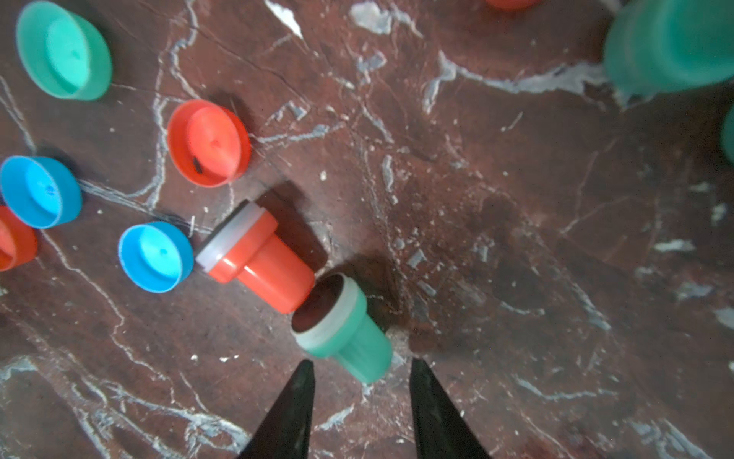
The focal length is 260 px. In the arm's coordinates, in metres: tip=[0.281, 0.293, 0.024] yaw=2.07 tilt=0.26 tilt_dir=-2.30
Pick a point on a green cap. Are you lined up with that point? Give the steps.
Green cap: at (64, 51)
Where the gripper would land: (362, 372)
Gap right in the image ≈ -0.107 m
Gap up in the image ≈ 0.105 m
Image right, in the arm's axes = (cos(yaw), sin(yaw)) = (cos(2.07), sin(2.07)) = (-0.479, 0.878)
Image up, in the arm's axes = (-sin(yaw), cos(yaw)) = (-0.878, -0.479)
Move = gap right × image right + gap up × image up = -0.107 × (-0.479, 0.878) + 0.105 × (-0.878, -0.479) = (-0.041, -0.144) m
Goal = tip + move = (0.281, 0.293) + (-0.041, -0.144) = (0.240, 0.149) m
Distance to move = √((-0.041)² + (-0.144)²) = 0.150 m
Lined up (within 0.02 m)? 0.150 ≥ 0.02, so no
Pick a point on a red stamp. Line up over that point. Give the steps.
Red stamp: at (259, 258)
Where the gripper would land: (362, 372)
Gap right in the image ≈ -0.032 m
Gap up in the image ≈ 0.043 m
Image right, in the arm's axes = (cos(yaw), sin(yaw)) = (cos(2.07), sin(2.07)) = (-0.479, 0.878)
Image up, in the arm's axes = (-sin(yaw), cos(yaw)) = (-0.878, -0.479)
Move = gap right × image right + gap up × image up = -0.032 × (-0.479, 0.878) + 0.043 × (-0.878, -0.479) = (-0.022, -0.049) m
Goal = tip + move = (0.281, 0.293) + (-0.022, -0.049) = (0.259, 0.244) m
Distance to move = √((-0.022)² + (-0.049)²) = 0.054 m
Lined up to begin with (within 0.02 m)? 0.054 ≥ 0.02, so no
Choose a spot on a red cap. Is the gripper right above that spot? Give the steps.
Red cap: at (209, 142)
Where the gripper would land: (362, 372)
Gap right in the image ≈ -0.056 m
Gap up in the image ≈ 0.076 m
Image right, in the arm's axes = (cos(yaw), sin(yaw)) = (cos(2.07), sin(2.07)) = (-0.479, 0.878)
Image up, in the arm's axes = (-sin(yaw), cos(yaw)) = (-0.878, -0.479)
Move = gap right × image right + gap up × image up = -0.056 × (-0.479, 0.878) + 0.076 × (-0.878, -0.479) = (-0.040, -0.086) m
Goal = tip + move = (0.281, 0.293) + (-0.040, -0.086) = (0.241, 0.207) m
Distance to move = √((-0.040)² + (-0.086)²) = 0.095 m
Lined up (within 0.02 m)? 0.095 ≥ 0.02, so no
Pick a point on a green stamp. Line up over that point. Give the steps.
Green stamp: at (345, 329)
Where the gripper would land: (362, 372)
Gap right in the image ≈ -0.005 m
Gap up in the image ≈ 0.022 m
Image right, in the arm's axes = (cos(yaw), sin(yaw)) = (cos(2.07), sin(2.07)) = (-0.479, 0.878)
Image up, in the arm's axes = (-sin(yaw), cos(yaw)) = (-0.878, -0.479)
Move = gap right × image right + gap up × image up = -0.005 × (-0.479, 0.878) + 0.022 × (-0.878, -0.479) = (-0.017, -0.015) m
Goal = tip + move = (0.281, 0.293) + (-0.017, -0.015) = (0.264, 0.278) m
Distance to move = √((-0.017)² + (-0.015)²) = 0.023 m
Lined up to begin with (within 0.02 m)? 0.023 ≥ 0.02, so no
